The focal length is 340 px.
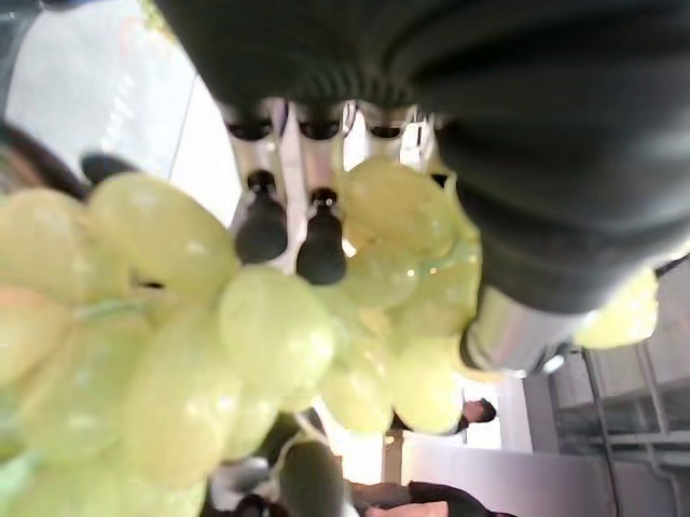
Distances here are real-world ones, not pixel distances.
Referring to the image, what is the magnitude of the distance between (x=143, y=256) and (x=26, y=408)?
1.53 inches

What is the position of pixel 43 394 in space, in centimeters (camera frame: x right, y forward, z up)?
(-6.5, 7.2, -2.5)

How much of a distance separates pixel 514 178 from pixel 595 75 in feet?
0.049

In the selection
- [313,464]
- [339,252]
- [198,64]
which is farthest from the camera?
[313,464]

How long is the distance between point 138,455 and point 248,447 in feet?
0.086

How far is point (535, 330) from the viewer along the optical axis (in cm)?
7.5

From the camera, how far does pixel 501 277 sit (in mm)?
69

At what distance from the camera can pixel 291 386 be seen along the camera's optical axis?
0.078m

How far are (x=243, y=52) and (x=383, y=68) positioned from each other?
0.091 ft

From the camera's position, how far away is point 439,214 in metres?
0.100

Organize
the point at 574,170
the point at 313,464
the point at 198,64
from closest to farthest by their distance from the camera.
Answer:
the point at 574,170 → the point at 198,64 → the point at 313,464

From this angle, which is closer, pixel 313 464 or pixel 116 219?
pixel 116 219

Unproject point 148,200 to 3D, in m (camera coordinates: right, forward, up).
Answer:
(-0.051, 0.085, 0.019)

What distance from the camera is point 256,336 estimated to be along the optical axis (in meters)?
0.077

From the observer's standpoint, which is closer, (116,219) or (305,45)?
(305,45)

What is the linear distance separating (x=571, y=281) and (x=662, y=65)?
0.033m

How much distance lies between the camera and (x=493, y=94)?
4.6 cm

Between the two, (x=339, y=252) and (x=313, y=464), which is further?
(x=313, y=464)

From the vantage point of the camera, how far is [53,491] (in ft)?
0.239

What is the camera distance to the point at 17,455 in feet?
0.234

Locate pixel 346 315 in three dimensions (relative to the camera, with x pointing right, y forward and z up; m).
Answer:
(-0.002, 0.108, -0.012)

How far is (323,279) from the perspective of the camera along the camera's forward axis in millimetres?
100

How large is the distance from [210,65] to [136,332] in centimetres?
6.3
